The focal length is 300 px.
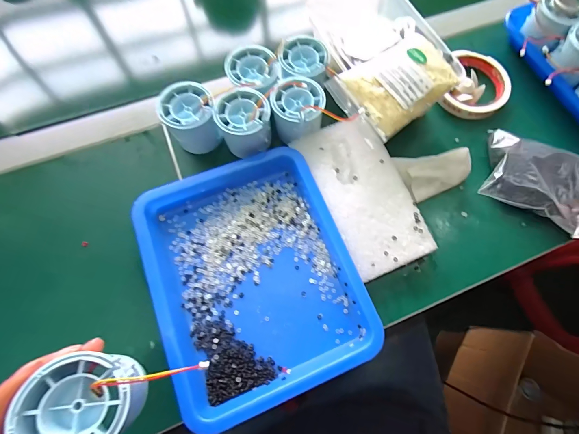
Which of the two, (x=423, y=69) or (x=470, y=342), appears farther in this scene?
(x=470, y=342)

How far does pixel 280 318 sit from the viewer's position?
11.27 inches

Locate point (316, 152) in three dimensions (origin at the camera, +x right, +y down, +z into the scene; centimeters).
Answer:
(2.9, -6.8, 32.0)

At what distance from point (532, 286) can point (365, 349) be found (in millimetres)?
914

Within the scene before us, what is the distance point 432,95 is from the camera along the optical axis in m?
0.28

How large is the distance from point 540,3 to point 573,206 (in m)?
0.25

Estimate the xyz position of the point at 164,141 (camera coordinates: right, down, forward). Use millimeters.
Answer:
(-139, -85, 354)

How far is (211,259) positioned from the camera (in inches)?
12.01

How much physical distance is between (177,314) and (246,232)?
3.84 inches

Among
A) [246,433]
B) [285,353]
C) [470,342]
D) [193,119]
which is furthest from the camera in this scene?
[470,342]

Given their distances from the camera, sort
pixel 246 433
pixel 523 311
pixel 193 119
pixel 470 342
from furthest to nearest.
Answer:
pixel 523 311 > pixel 470 342 > pixel 246 433 > pixel 193 119

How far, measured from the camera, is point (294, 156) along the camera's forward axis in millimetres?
319

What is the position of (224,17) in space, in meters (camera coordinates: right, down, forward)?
(-0.209, -0.643, 0.997)

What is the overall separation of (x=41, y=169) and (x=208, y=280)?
9.69 inches

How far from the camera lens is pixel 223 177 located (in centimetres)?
31.8

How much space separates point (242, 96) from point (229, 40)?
0.89 meters

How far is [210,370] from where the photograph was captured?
0.27 m

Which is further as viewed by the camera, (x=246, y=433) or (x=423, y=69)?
(x=246, y=433)

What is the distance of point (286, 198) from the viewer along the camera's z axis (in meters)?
0.32

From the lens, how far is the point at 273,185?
1.086 ft

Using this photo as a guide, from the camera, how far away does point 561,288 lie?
31.49 inches

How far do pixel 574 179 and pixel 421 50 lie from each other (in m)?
0.21

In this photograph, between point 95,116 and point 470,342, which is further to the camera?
point 470,342
